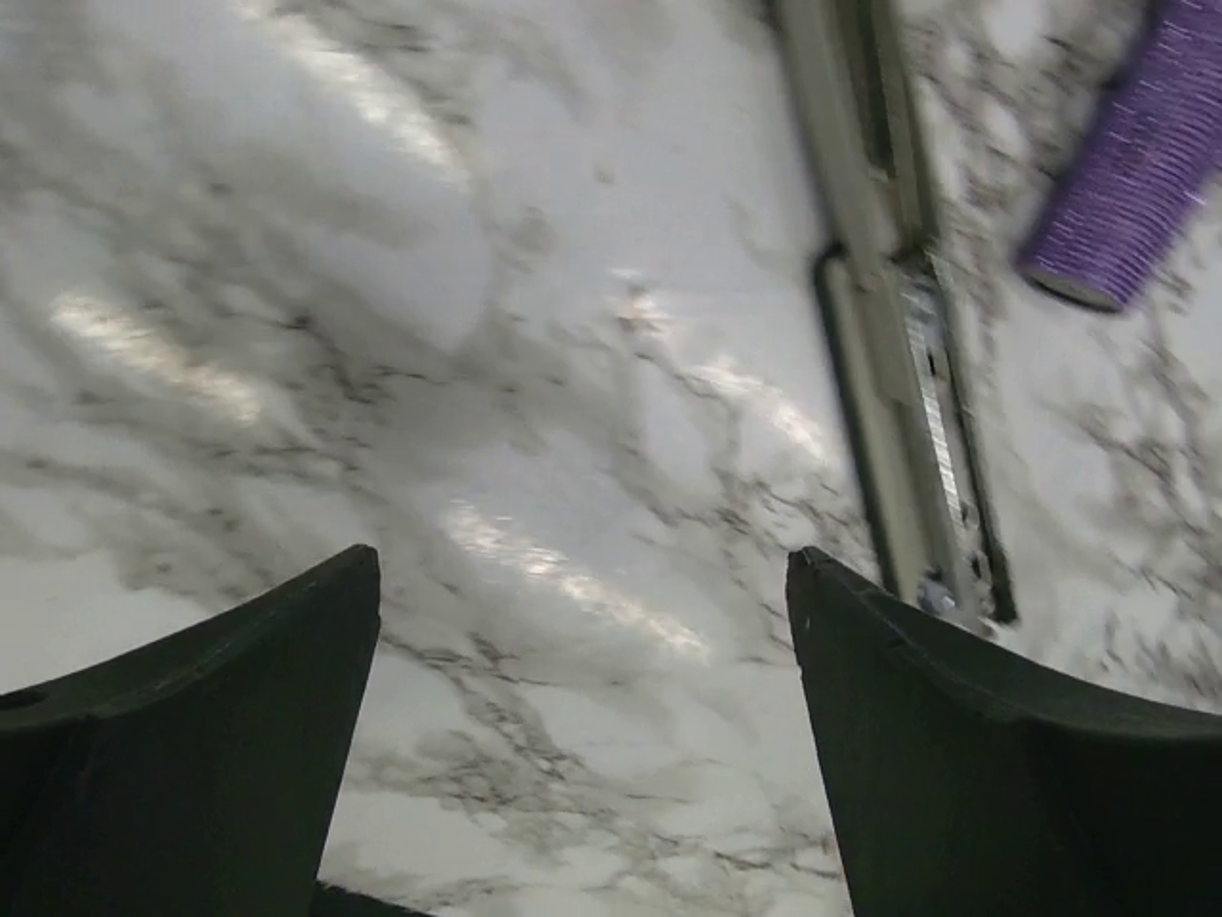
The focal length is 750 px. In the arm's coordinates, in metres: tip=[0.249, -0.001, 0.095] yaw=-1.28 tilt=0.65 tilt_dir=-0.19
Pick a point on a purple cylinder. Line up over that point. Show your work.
Purple cylinder: at (1117, 211)
Going straight down, the gripper lands at: (503, 452)
Error right in the picture ≈ 0.185 m
Error up in the picture ≈ 0.069 m
Picture right, in the arm's axes = (cos(yaw), sin(yaw)) = (cos(-1.28), sin(-1.28)) = (0.287, -0.958)
Picture up, in the arm's axes = (-sin(yaw), cos(yaw)) = (0.958, 0.287)
Move = error right × picture right + error up × picture up = 0.185 × (0.287, -0.958) + 0.069 × (0.958, 0.287) = (0.119, -0.157) m
Goal = tip + move = (0.249, -0.001) + (0.119, -0.157) = (0.368, -0.158) m
Length of the move = √(0.119² + (-0.157)²) = 0.197 m
Lined up before the move (within 0.02 m)? 0.197 ≥ 0.02, so no
